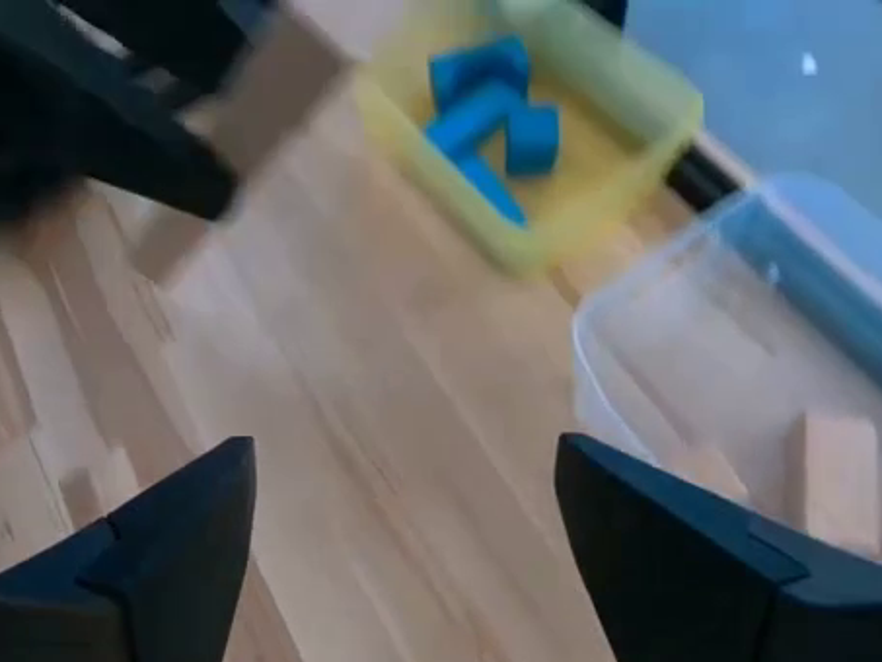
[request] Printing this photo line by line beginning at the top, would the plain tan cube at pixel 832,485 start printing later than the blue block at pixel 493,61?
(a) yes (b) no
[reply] a
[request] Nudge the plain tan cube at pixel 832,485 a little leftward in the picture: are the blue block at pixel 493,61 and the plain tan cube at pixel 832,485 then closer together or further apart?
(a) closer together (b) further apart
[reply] a
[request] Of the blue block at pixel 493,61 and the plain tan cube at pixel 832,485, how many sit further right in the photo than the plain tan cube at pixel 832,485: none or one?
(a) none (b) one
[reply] a
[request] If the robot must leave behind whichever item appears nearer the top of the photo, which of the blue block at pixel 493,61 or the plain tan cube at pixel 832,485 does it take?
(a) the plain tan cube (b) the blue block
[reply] a
